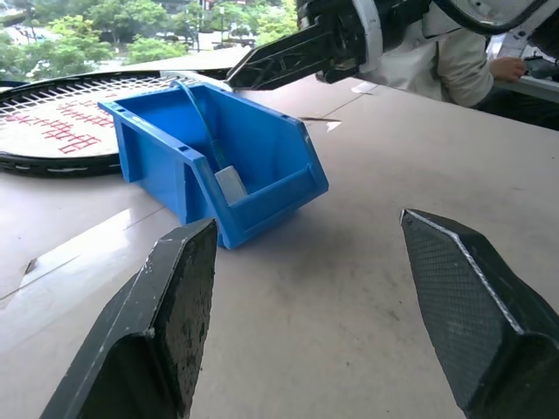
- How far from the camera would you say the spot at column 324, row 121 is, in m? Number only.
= 0.489
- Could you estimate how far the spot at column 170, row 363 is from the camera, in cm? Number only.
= 6.3
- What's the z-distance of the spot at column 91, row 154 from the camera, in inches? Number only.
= 12.7
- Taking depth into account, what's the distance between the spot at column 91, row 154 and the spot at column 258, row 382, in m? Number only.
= 0.264
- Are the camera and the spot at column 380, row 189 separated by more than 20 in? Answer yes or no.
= no
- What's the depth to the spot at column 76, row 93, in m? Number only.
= 0.439
